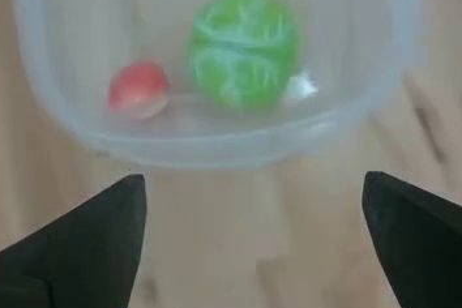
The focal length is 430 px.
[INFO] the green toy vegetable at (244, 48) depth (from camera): 17 cm.
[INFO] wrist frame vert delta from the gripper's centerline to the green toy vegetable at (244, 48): Up: 2 cm.
